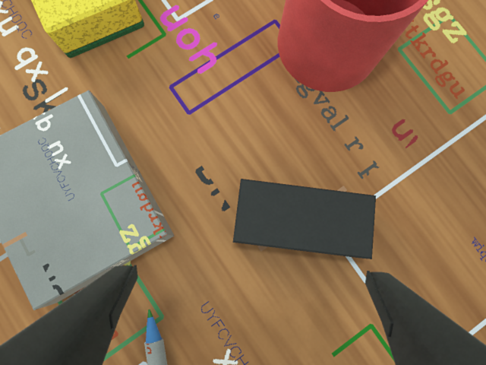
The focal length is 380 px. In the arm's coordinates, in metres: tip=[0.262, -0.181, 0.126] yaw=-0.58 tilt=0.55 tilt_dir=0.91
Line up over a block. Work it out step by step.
Block: at (305, 219)
Spot straight below the gripper: (240, 258)
Gap right in the picture ~ 0.035 m
Gap up in the picture ~ 0.023 m
Picture right, in the arm's axes = (cos(yaw), sin(yaw)) = (cos(-0.58), sin(-0.58)) = (0.836, -0.548)
Picture up, in the arm's axes = (-sin(yaw), cos(yaw)) = (0.548, 0.836)
Move = gap right * picture right + gap up * picture up = 0.035 * (0.836, -0.548) + 0.023 * (0.548, 0.836) = (0.042, 0.000) m
New position = tip + move = (0.262, -0.181) + (0.042, 0.000) = (0.304, -0.181) m
Length of the move = sqrt(0.042**2 + 0.000**2) = 0.042 m
Lined up to begin with (within 0.02 m)? 0.042 >= 0.02, so no
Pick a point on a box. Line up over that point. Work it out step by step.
Box: at (72, 201)
Spot straight below the gripper: (240, 258)
Gap right in the picture ~ -0.095 m
Gap up in the picture ~ 0.030 m
Picture right, in the arm's axes = (cos(yaw), sin(yaw)) = (cos(-0.58), sin(-0.58)) = (0.836, -0.548)
Picture up, in the arm's axes = (-sin(yaw), cos(yaw)) = (0.548, 0.836)
Move = gap right * picture right + gap up * picture up = -0.095 * (0.836, -0.548) + 0.030 * (0.548, 0.836) = (-0.063, 0.077) m
New position = tip + move = (0.262, -0.181) + (-0.063, 0.077) = (0.199, -0.104) m
Length of the move = sqrt((-0.063)**2 + 0.077**2) = 0.099 m
Lined up to begin with (within 0.02 m)? 0.099 >= 0.02, so no
